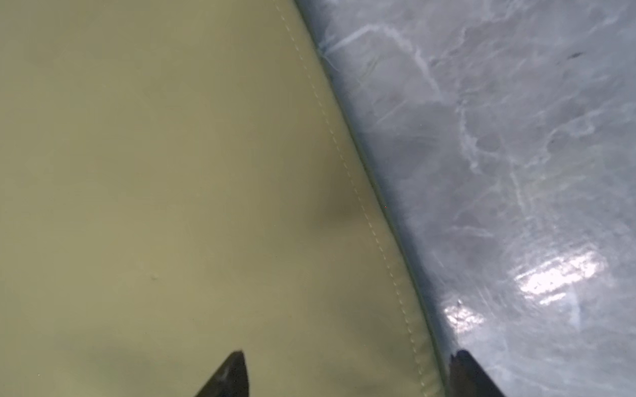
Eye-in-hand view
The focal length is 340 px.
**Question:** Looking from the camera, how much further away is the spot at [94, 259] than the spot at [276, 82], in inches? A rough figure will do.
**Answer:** approximately 2 inches

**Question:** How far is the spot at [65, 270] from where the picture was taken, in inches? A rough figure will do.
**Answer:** approximately 7 inches

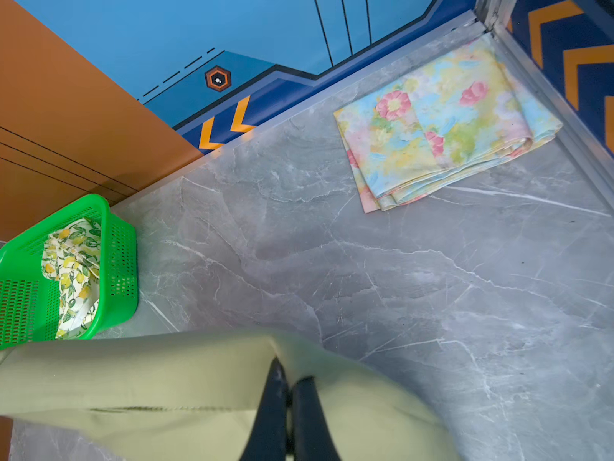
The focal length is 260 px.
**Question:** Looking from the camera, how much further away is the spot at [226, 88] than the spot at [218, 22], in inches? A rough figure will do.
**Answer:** approximately 4 inches

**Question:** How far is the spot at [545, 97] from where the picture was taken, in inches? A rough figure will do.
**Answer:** approximately 16 inches

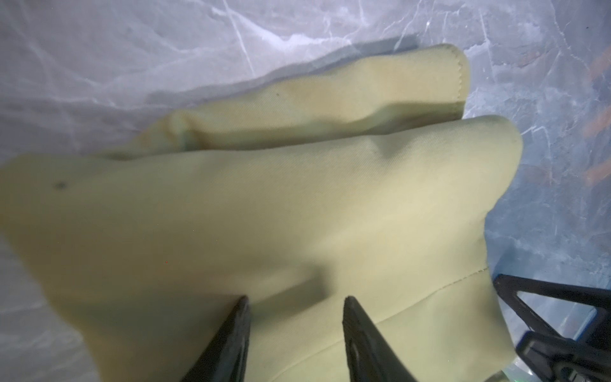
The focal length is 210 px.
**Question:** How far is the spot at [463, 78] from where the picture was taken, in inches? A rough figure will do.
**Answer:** approximately 4 inches

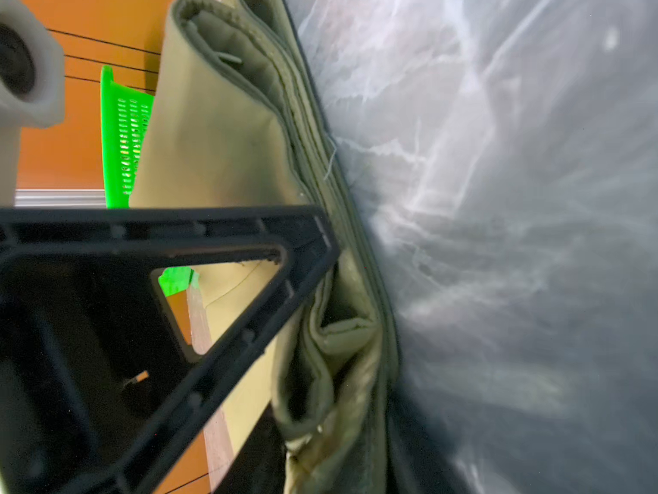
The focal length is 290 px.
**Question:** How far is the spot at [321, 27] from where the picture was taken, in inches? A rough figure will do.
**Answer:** approximately 4 inches

